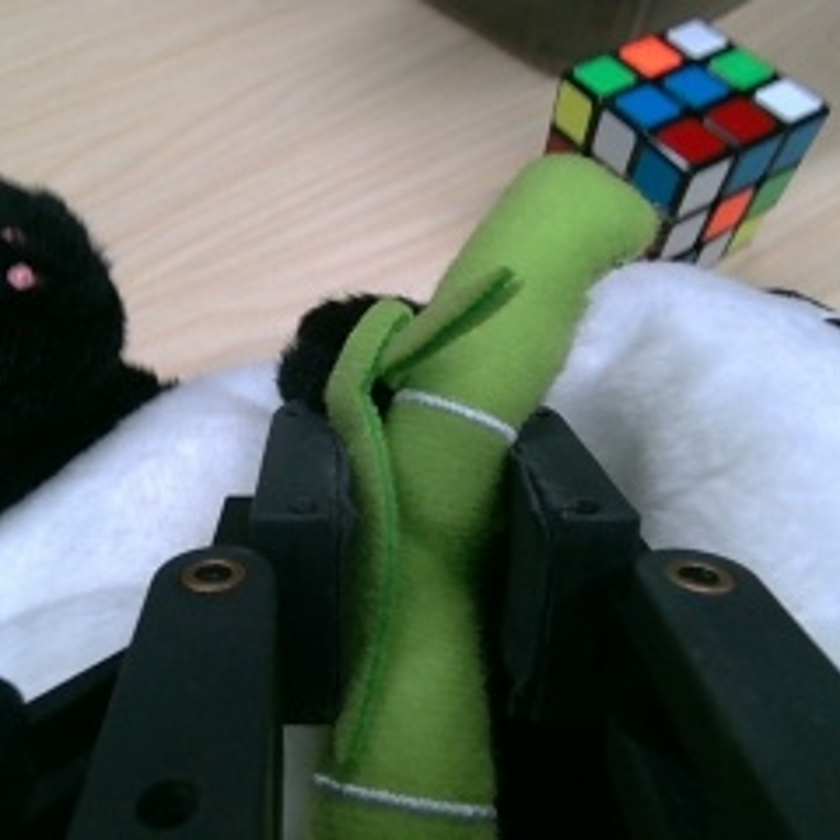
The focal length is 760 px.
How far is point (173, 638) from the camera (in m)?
0.062
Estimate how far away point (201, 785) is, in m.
0.049
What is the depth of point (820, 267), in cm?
26.2
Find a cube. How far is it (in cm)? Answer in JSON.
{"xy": [677, 110], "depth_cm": 22.1}
